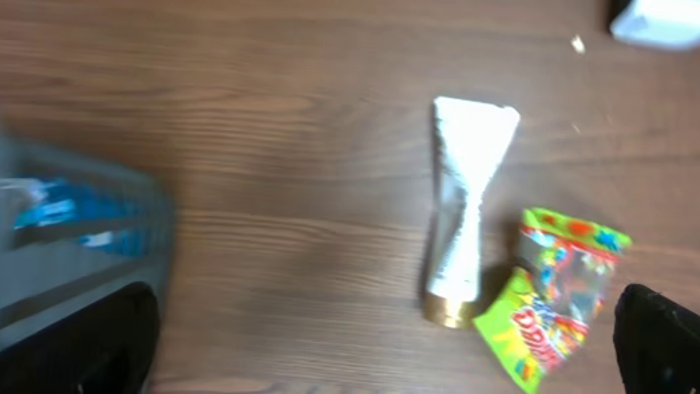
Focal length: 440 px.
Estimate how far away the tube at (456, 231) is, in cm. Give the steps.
Actual size ≈ 21.7 cm
Edges: (441, 324), (477, 102)
Apparent size = √((477 - 441)² + (324 - 102)²) = 225 px
Depth = focal length × actual size / apparent size = 440 × 21.7 / 225 = 42.4 cm
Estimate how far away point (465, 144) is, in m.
0.429
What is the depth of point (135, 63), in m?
0.453
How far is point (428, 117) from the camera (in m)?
0.454
